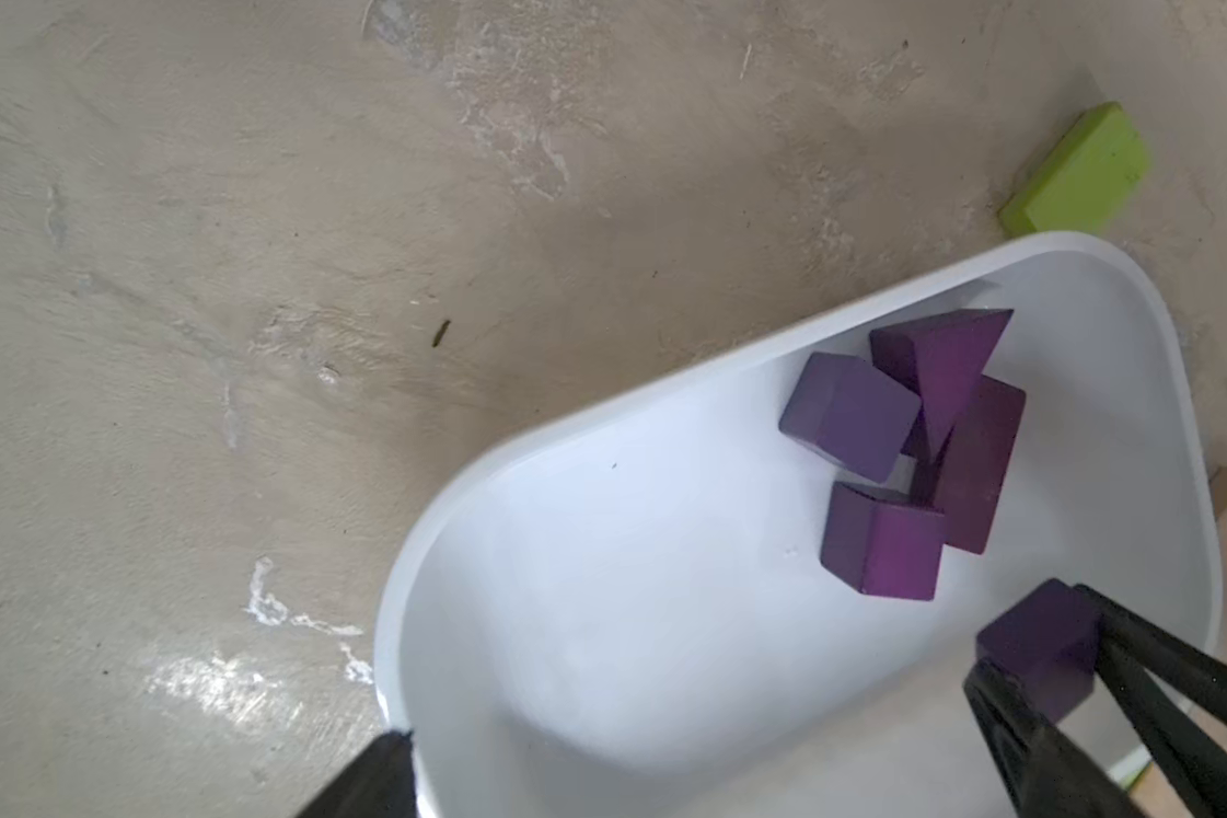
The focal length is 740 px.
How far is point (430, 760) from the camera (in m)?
0.168
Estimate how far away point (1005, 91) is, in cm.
27.6
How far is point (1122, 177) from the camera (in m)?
0.280
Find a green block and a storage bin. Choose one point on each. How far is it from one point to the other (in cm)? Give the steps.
Green block: at (1078, 173), depth ≈ 27.3 cm
Storage bin: at (618, 735), depth ≈ 24.1 cm
Offset across the image ≈ 24.5 cm
Depth offset = 27.3 - 24.1 = 3.2 cm
Total distance = √(offset across the image² + depth offset²) = √(24.5² + 3.2²) = 24.7 cm
